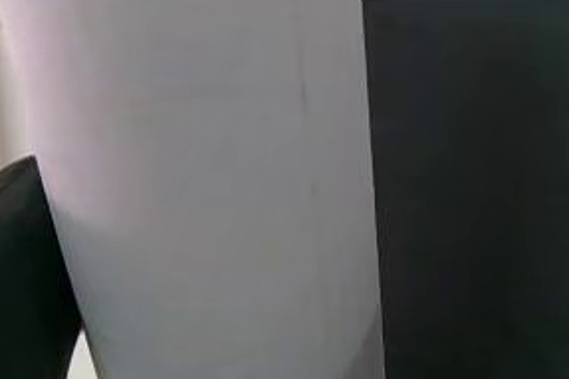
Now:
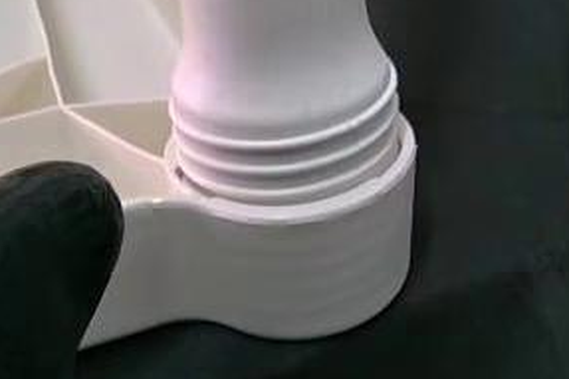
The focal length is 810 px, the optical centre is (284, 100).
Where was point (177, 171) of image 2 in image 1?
out of view
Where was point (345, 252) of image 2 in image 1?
out of view
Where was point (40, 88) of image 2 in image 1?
out of view
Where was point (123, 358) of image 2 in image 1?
out of view
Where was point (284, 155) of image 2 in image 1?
out of view
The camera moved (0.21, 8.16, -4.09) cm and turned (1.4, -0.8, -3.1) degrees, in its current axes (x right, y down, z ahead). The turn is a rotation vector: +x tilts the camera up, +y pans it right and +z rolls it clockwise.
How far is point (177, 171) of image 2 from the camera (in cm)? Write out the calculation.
Match in image 1: out of view, so can't triangulate
Depth by eye ~ 16.1 cm
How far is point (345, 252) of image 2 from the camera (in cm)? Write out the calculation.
Match in image 1: out of view, so can't triangulate
Depth by eye ~ 15.5 cm
